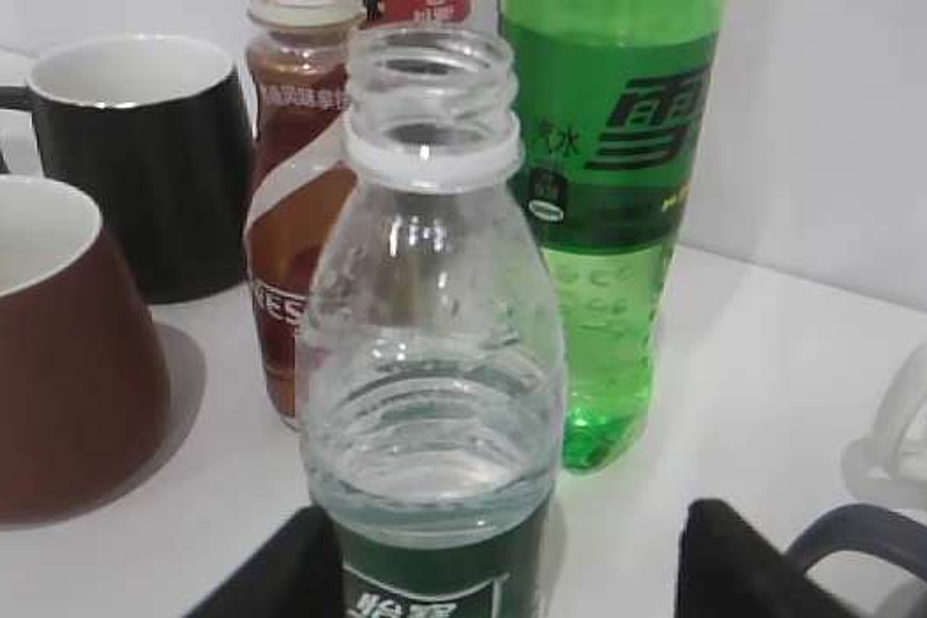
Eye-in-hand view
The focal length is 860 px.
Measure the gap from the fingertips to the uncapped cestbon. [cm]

The uncapped cestbon is 4.6 centimeters away.

